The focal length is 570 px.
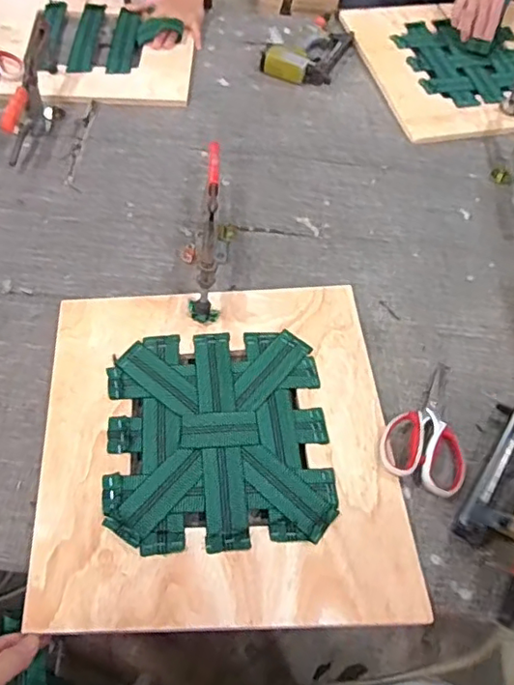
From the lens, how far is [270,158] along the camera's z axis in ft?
3.28

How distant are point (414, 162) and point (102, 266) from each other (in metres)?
0.56

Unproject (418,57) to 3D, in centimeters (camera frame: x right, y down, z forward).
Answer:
(32.0, -56.8, 119.3)

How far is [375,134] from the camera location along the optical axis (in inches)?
41.33

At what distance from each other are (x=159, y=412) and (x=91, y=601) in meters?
0.22

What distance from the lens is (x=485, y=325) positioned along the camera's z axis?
2.653 ft

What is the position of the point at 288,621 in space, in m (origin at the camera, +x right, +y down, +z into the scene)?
(0.030, 0.277, 0.558)

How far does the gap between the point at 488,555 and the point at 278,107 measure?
82.8cm

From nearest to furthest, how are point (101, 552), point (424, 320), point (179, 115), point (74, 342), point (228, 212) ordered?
point (101, 552)
point (74, 342)
point (424, 320)
point (228, 212)
point (179, 115)

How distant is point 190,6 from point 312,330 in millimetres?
839

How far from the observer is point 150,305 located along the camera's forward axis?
30.70 inches

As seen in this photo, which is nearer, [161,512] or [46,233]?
[161,512]

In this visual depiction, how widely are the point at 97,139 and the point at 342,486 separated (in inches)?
28.46

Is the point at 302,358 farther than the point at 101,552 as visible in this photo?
Yes

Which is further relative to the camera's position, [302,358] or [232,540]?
[302,358]

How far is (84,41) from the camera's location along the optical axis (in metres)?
1.17

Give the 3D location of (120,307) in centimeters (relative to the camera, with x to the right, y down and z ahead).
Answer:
(-18.8, -4.7, 77.3)

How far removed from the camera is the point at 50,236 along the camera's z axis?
2.808 feet

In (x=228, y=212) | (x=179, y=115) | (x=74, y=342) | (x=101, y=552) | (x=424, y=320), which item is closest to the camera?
(x=101, y=552)

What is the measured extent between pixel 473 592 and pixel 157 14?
120.2 cm

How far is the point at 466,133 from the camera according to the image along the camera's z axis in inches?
41.84

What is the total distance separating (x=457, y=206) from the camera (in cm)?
95.7

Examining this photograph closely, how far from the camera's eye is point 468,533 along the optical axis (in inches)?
24.88
